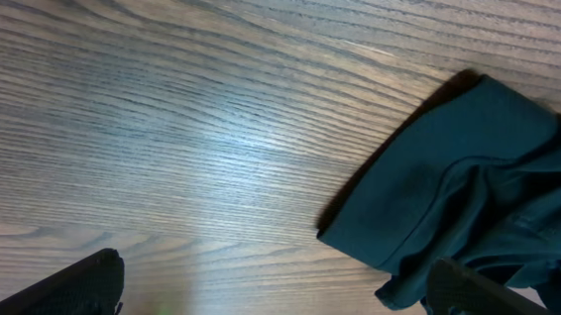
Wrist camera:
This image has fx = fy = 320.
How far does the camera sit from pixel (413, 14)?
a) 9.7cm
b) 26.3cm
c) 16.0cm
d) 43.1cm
c
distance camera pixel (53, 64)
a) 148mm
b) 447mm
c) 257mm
a
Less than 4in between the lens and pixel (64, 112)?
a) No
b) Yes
a
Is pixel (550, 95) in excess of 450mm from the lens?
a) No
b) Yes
a
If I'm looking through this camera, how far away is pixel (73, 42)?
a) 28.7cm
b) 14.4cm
b
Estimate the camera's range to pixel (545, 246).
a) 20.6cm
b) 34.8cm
a
